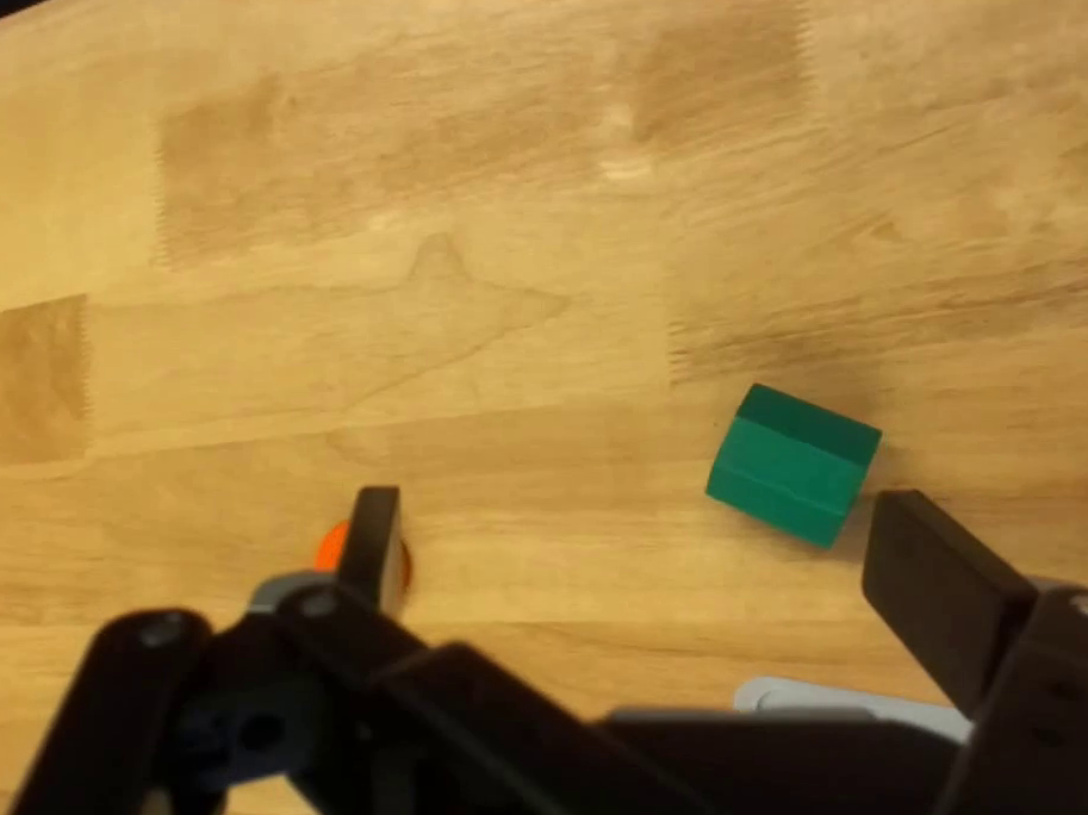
- What's the minimum gripper opening that fits around the green block, in m? No need to be exact. Return JSON.
- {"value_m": 0.04}
- Could you estimate how far the green block is from the camera, in m? No need to be exact. Return JSON.
- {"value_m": 0.24}
